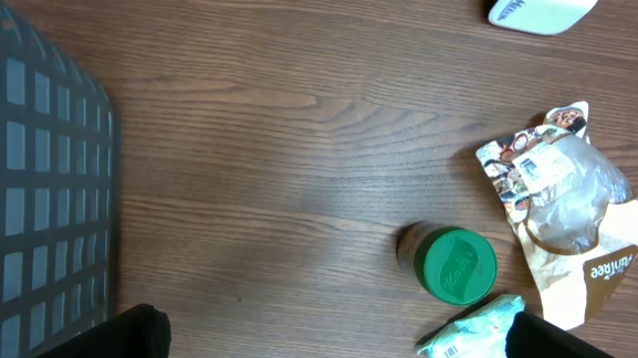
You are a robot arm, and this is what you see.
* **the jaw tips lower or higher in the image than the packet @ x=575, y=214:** lower
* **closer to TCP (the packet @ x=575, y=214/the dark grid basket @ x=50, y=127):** dark grid basket
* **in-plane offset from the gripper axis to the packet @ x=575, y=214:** right 24.1 cm / down 9.9 cm
